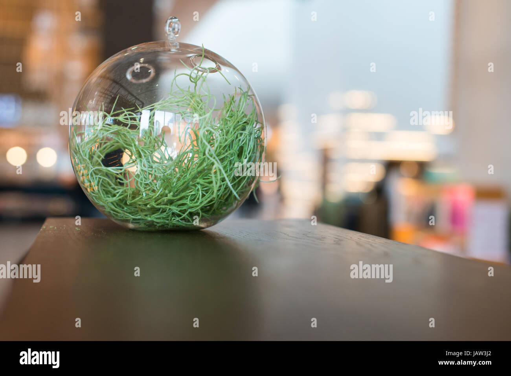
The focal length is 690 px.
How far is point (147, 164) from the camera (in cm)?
35.7
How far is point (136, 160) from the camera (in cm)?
35.7
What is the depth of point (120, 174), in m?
0.361
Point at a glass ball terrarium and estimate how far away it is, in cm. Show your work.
Pixel: (165, 135)
Endpoints: (116, 221), (213, 52)
Size in pixels = √((213 − 116)² + (221 − 52)²) = 195 px
Real size ≈ 10.4 cm
Distance = focal length × real size ÷ size in pixels = 690 × 10.4 ÷ 195 = 36.8 cm
